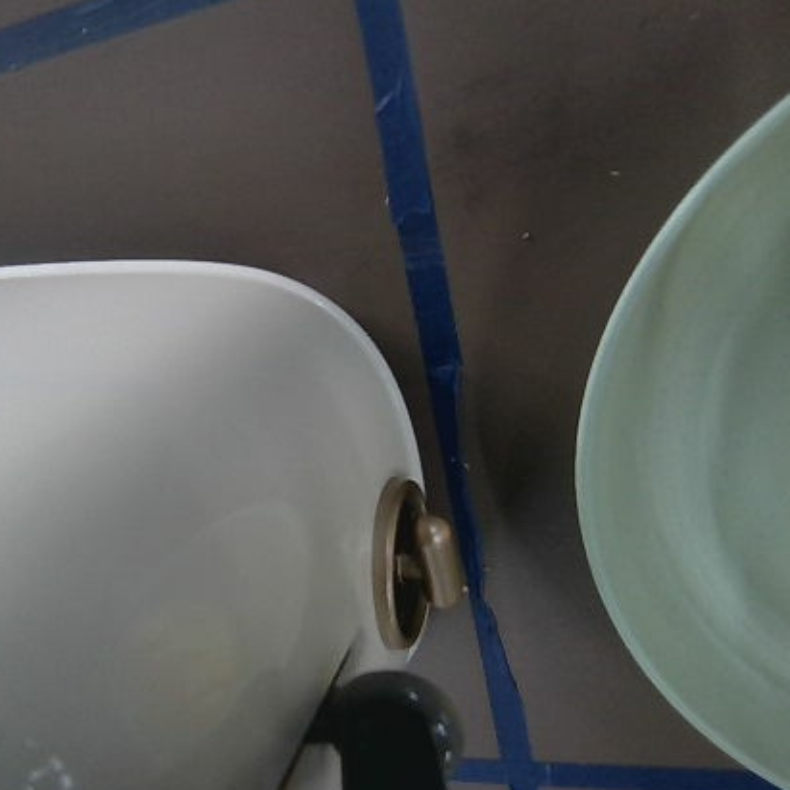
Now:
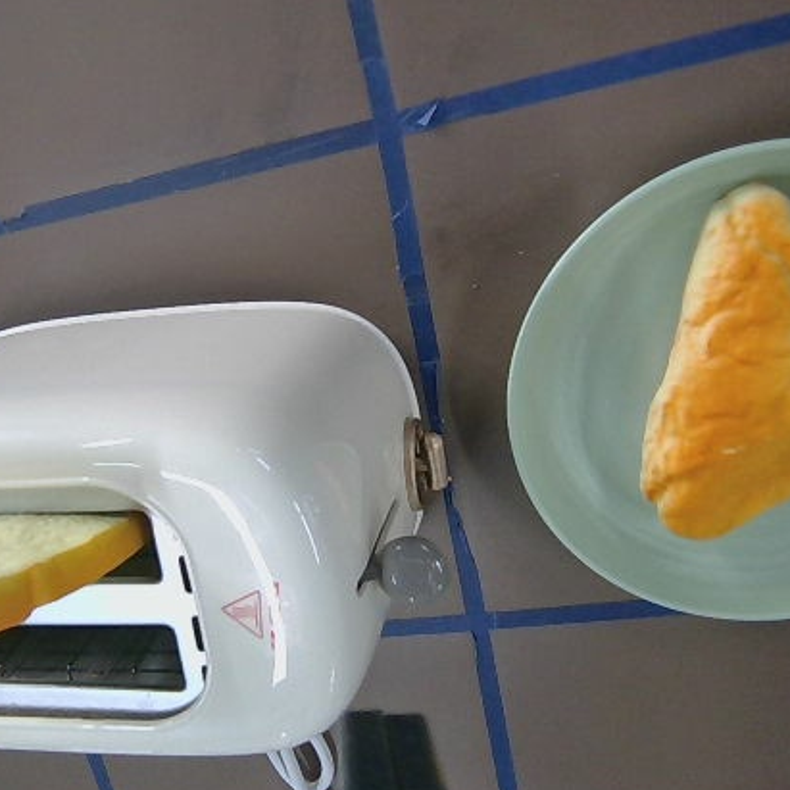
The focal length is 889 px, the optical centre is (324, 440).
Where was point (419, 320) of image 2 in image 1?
[426, 294]
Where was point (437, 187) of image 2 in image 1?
[457, 47]
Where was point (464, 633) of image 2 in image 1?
[498, 786]
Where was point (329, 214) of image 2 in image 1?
[265, 103]
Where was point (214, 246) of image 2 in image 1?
[82, 164]
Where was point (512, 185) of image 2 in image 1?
[602, 39]
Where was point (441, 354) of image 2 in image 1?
[463, 356]
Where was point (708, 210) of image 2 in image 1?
out of view
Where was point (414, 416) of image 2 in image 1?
[405, 474]
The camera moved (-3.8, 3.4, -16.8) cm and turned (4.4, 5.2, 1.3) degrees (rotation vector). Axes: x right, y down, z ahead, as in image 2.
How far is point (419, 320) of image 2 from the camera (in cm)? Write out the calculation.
In image 1: (426, 294)
Lens distortion: small
Corrected for the turn = (426, 294) rotated by (-4.4, -5.2, -1.3) degrees = (342, 363)
Disparity in x = 342 - 419 = -77 px
Pixels from centre = 342 - 324 = 18 px
Depth = (focal length · move right - pixels from centre · move ahead) / disparity = (889 · (-3.8) - 18 · (-16.8)) / (-77) = (-3378.2 - (-302.4)) / (-77) = -3075.8 / (-77) = 39.9 cm
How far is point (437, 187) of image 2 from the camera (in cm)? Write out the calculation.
In image 1: (457, 47)
Lens distortion: small
Corrected for the turn = (457, 47) rotated by (-4.4, -5.2, -1.3) degrees = (365, 127)
Disparity in x = 365 - 437 = -72 px
Pixels from centre = 365 - 324 = 41 px
Depth = (focal length · move right - pixels from centre · move ahead) / disparity = (889 · (-3.8) - 41 · (-16.8)) / (-72) = (-3378.2 - (-688.8)) / (-72) = -2689.4 / (-72) = 37.4 cm
